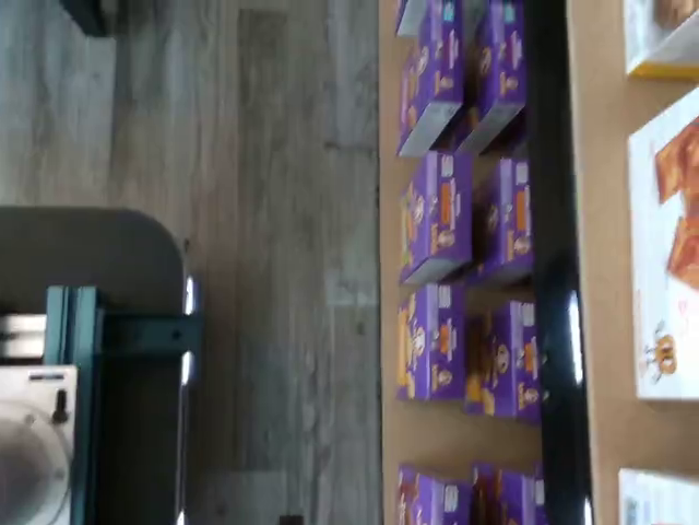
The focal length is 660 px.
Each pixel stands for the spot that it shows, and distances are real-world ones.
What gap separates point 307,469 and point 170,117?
23.69 inches

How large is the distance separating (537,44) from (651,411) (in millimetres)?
230

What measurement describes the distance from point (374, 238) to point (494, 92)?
1.074ft

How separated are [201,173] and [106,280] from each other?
1.360ft

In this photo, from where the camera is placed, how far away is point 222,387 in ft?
3.317

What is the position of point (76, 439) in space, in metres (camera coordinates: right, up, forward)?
(-0.255, -0.149, 0.600)

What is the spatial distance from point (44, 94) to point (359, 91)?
51.0cm

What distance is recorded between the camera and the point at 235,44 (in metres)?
1.117

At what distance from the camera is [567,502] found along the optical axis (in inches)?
14.11

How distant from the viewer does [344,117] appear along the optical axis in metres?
1.118

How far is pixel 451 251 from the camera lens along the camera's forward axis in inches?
31.96

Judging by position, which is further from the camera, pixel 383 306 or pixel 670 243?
pixel 383 306

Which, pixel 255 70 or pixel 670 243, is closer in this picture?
pixel 670 243

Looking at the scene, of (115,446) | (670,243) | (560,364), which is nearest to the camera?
(670,243)

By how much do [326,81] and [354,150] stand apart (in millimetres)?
130

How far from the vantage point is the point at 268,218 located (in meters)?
1.070

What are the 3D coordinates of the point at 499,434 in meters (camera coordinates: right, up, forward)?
(0.209, -0.238, 0.981)

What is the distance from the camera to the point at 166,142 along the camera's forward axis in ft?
3.511

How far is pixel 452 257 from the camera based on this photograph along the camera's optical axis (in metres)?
0.811

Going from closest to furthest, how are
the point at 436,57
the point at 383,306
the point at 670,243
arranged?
the point at 670,243
the point at 436,57
the point at 383,306

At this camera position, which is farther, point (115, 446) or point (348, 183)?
point (348, 183)

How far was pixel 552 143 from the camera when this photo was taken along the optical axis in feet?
1.278

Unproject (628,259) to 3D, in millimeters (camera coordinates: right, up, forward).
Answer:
(142, 8, 349)
